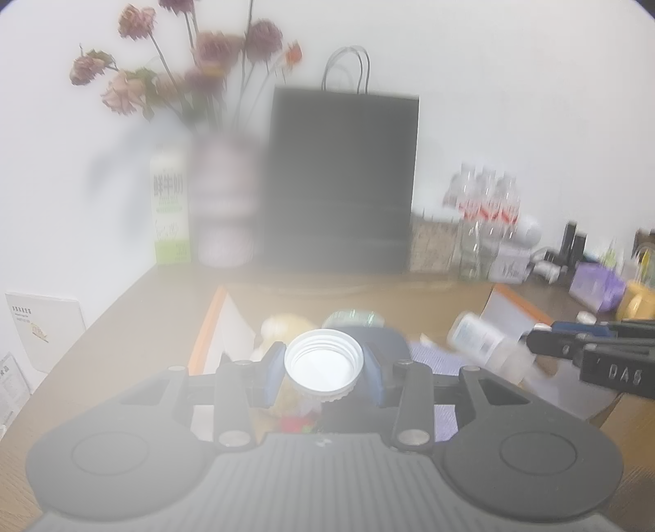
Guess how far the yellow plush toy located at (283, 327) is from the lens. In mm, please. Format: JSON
{"result_mm": 259}

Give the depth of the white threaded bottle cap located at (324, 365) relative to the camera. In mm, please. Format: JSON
{"result_mm": 135}

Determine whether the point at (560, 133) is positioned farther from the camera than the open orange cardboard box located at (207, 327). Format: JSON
{"result": true}

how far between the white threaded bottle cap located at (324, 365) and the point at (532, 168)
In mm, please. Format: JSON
{"result_mm": 773}

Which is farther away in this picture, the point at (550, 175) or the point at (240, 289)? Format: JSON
{"result": "point at (550, 175)"}

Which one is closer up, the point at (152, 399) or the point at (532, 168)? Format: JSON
{"result": "point at (152, 399)"}

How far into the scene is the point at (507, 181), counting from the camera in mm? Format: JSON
{"result_mm": 599}

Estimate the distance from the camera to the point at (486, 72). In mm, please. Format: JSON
{"result_mm": 518}

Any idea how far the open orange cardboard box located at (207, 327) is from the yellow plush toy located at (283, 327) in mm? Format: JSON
{"result_mm": 66}

